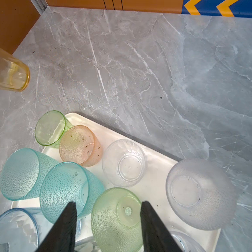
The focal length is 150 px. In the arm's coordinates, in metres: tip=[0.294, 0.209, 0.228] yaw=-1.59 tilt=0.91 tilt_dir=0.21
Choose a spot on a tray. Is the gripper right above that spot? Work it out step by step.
Tray: at (159, 177)
Where the gripper would land: (133, 200)
Error right in the image: about 0.041 m
Error up in the image: about 0.034 m
Image right, in the arm's axes = (cos(yaw), sin(yaw)) = (cos(-1.59), sin(-1.59)) = (-0.019, -1.000)
Image up, in the arm's axes = (-sin(yaw), cos(yaw)) = (1.000, -0.019)
Move = error right * image right + error up * image up = 0.041 * (-0.019, -1.000) + 0.034 * (1.000, -0.019) = (0.033, -0.042) m
Target = tip + move = (0.294, 0.209) + (0.033, -0.042) = (0.327, 0.167) m
Length of the move = sqrt(0.033^2 + (-0.042)^2) = 0.053 m
Lined up (within 0.02 m)? 0.053 >= 0.02, so no
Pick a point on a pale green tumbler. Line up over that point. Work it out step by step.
Pale green tumbler: at (117, 222)
Where the gripper would land: (133, 200)
Error right in the image: about -0.024 m
Error up in the image: about -0.024 m
Image right, in the arm's axes = (cos(yaw), sin(yaw)) = (cos(-1.59), sin(-1.59)) = (-0.019, -1.000)
Image up, in the arm's axes = (-sin(yaw), cos(yaw)) = (1.000, -0.019)
Move = error right * image right + error up * image up = -0.024 * (-0.019, -1.000) + (-0.024) * (1.000, -0.019) = (-0.024, 0.024) m
Target = tip + move = (0.294, 0.209) + (-0.024, 0.024) = (0.270, 0.233) m
Length of the move = sqrt((-0.024)^2 + 0.024^2) = 0.034 m
Lined up before moving (within 0.02 m)? 0.034 >= 0.02, so no
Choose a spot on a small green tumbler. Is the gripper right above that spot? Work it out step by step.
Small green tumbler: at (51, 129)
Where the gripper would land: (133, 200)
Error right in the image: about -0.168 m
Error up in the image: about 0.127 m
Image right, in the arm's axes = (cos(yaw), sin(yaw)) = (cos(-1.59), sin(-1.59)) = (-0.019, -1.000)
Image up, in the arm's axes = (-sin(yaw), cos(yaw)) = (1.000, -0.019)
Move = error right * image right + error up * image up = -0.168 * (-0.019, -1.000) + 0.127 * (1.000, -0.019) = (0.130, 0.166) m
Target = tip + move = (0.294, 0.209) + (0.130, 0.166) = (0.424, 0.375) m
Length of the move = sqrt(0.130^2 + 0.166^2) = 0.211 m
Lined up (within 0.02 m)? 0.211 >= 0.02, so no
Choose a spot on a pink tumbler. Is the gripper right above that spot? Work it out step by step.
Pink tumbler: at (80, 146)
Where the gripper would land: (133, 200)
Error right in the image: about -0.095 m
Error up in the image: about 0.083 m
Image right, in the arm's axes = (cos(yaw), sin(yaw)) = (cos(-1.59), sin(-1.59)) = (-0.019, -1.000)
Image up, in the arm's axes = (-sin(yaw), cos(yaw)) = (1.000, -0.019)
Move = error right * image right + error up * image up = -0.095 * (-0.019, -1.000) + 0.083 * (1.000, -0.019) = (0.085, 0.093) m
Target = tip + move = (0.294, 0.209) + (0.085, 0.093) = (0.379, 0.302) m
Length of the move = sqrt(0.085^2 + 0.093^2) = 0.126 m
Lined up (within 0.02 m)? 0.126 >= 0.02, so no
